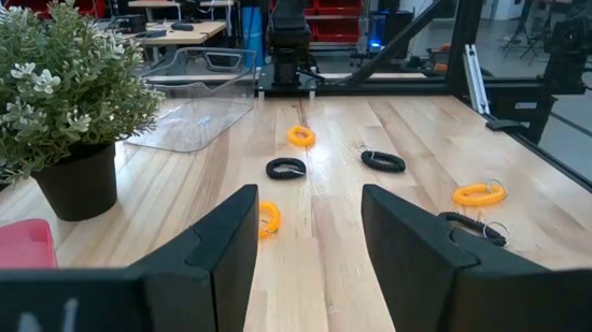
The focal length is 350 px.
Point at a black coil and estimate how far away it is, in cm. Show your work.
Location: (283, 161)
Edges: (266, 168), (306, 168)
Span in pixels = 306 - 266 = 40 px
Real span ≈ 5.4 cm
Depth = focal length · real span / span in pixels = 350 · 5.4 / 40 = 47.3 cm
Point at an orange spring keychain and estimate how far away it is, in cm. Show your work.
Location: (300, 134)
Edges: (287, 136), (314, 136)
Span in pixels = 314 - 287 = 27 px
Real span ≈ 4.3 cm
Depth = focal length · real span / span in pixels = 350 · 4.3 / 27 = 55.7 cm
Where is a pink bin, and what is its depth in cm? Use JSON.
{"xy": [13, 246], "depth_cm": 27.3}
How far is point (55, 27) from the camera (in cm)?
32.0
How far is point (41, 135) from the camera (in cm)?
29.8
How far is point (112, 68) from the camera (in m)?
0.34
